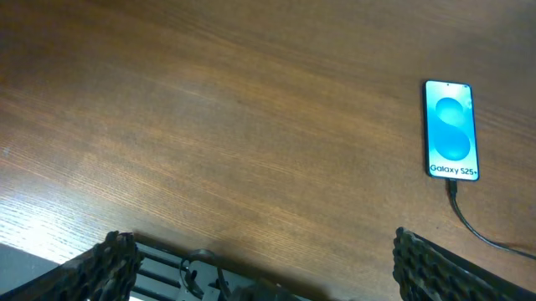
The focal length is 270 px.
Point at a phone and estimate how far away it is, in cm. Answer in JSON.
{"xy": [449, 108], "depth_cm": 42.2}
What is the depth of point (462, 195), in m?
0.40
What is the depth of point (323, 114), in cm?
41.8
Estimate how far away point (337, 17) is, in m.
0.46
